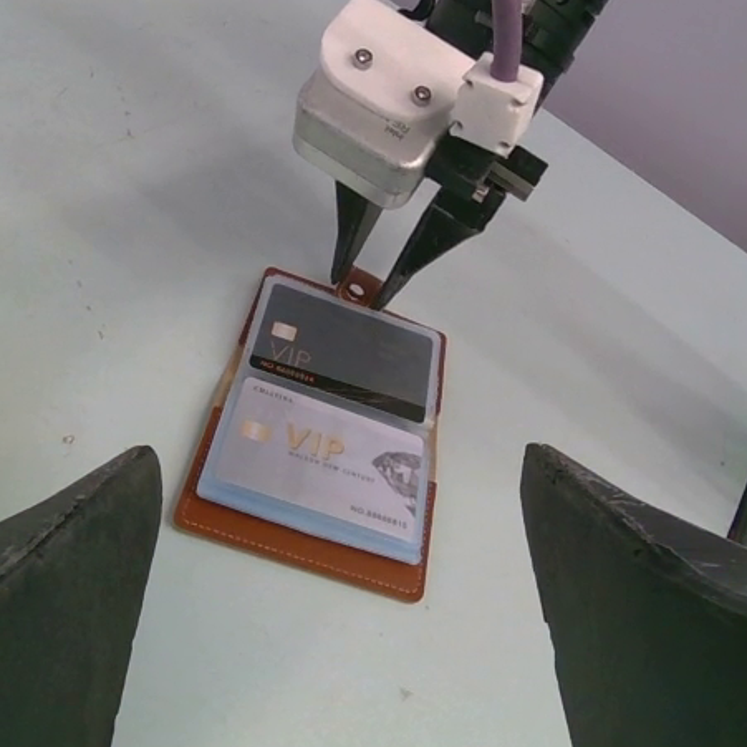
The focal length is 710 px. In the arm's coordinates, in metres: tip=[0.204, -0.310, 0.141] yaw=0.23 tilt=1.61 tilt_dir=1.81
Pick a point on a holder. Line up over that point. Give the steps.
Holder: pixel (305, 544)
Going straight down, the gripper lands at: (216, 677)
Error right in the image ≈ 0.029 m
Error up in the image ≈ 0.053 m
Image right, in the arm's axes = (cos(yaw), sin(yaw)) = (cos(0.23), sin(0.23)) = (0.974, 0.228)
Image up, in the arm's axes = (-sin(yaw), cos(yaw)) = (-0.228, 0.974)
Move = error right * image right + error up * image up = 0.029 * (0.974, 0.228) + 0.053 * (-0.228, 0.974) = (0.016, 0.058) m
Goal = tip + move = (0.204, -0.310) + (0.016, 0.058) = (0.220, -0.252) m
Distance to move = sqrt(0.016^2 + 0.058^2) = 0.060 m
Lined up before moving (within 0.02 m)? 0.060 >= 0.02, so no
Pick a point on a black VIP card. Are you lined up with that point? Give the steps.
Black VIP card: pixel (346, 355)
Going straight down, the gripper lands at: (216, 677)
Error right in the image ≈ 0.042 m
Error up in the image ≈ 0.148 m
Image right, in the arm's axes = (cos(yaw), sin(yaw)) = (cos(0.23), sin(0.23)) = (0.974, 0.228)
Image up, in the arm's axes = (-sin(yaw), cos(yaw)) = (-0.228, 0.974)
Move = error right * image right + error up * image up = 0.042 * (0.974, 0.228) + 0.148 * (-0.228, 0.974) = (0.007, 0.154) m
Goal = tip + move = (0.204, -0.310) + (0.007, 0.154) = (0.211, -0.156) m
Distance to move = sqrt(0.007^2 + 0.154^2) = 0.154 m
Lined up (within 0.02 m)? 0.154 >= 0.02, so no
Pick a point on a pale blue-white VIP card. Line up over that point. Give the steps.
Pale blue-white VIP card: pixel (322, 457)
Going straight down, the gripper lands at: (216, 677)
Error right in the image ≈ 0.033 m
Error up in the image ≈ 0.091 m
Image right, in the arm's axes = (cos(yaw), sin(yaw)) = (cos(0.23), sin(0.23)) = (0.974, 0.228)
Image up, in the arm's axes = (-sin(yaw), cos(yaw)) = (-0.228, 0.974)
Move = error right * image right + error up * image up = 0.033 * (0.974, 0.228) + 0.091 * (-0.228, 0.974) = (0.011, 0.096) m
Goal = tip + move = (0.204, -0.310) + (0.011, 0.096) = (0.215, -0.214) m
Distance to move = sqrt(0.011^2 + 0.096^2) = 0.097 m
Lined up before moving (within 0.02 m)? 0.097 >= 0.02, so no
